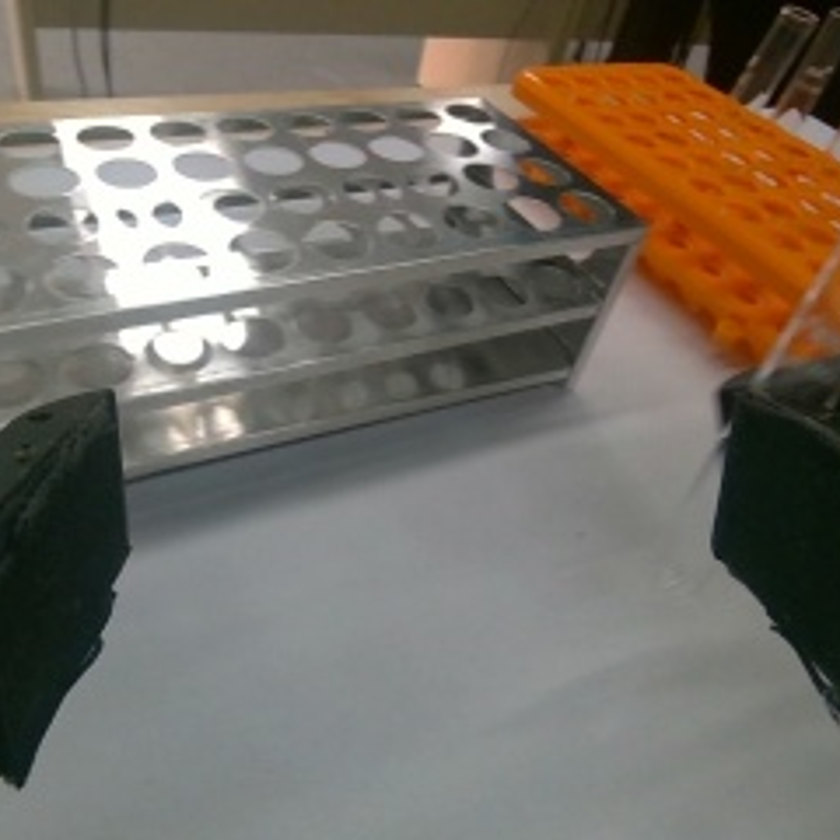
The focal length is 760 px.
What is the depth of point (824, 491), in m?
0.08
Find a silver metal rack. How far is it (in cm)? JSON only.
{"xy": [215, 264], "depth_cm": 20.0}
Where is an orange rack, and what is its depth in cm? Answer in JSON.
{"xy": [747, 201], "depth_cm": 33.4}
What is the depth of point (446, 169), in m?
0.26
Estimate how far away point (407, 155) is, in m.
0.26
